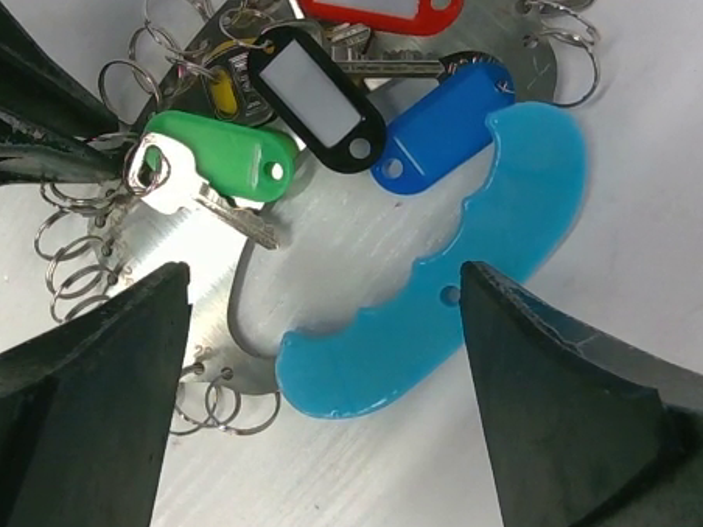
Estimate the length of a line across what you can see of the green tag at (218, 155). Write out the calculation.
True size ≈ 1.9 cm
Edges: (212, 185), (225, 123)
Apparent size = sqrt((225 - 212)^2 + (185 - 123)^2) = 63 px
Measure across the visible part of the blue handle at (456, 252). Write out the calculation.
True size ≈ 11.1 cm
Edges: (306, 413), (576, 125)
Apparent size = sqrt((576 - 306)^2 + (413 - 125)^2) = 395 px
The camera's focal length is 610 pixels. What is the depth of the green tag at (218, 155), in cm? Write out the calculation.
Depth = focal length * true size / apparent size = 610 * 1.9 / 63 = 18.4 cm
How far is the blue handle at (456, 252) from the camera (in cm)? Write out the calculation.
Depth = focal length * true size / apparent size = 610 * 11.1 / 395 = 17.1 cm
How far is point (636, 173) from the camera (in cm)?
16.8
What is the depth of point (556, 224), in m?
0.166
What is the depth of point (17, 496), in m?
0.066
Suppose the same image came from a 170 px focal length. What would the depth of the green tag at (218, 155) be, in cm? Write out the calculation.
Depth = focal length * true size / apparent size = 170 * 1.9 / 63 = 5.1 cm
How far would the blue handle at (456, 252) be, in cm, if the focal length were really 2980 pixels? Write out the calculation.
Depth = focal length * true size / apparent size = 2980 * 11.1 / 395 = 83.7 cm
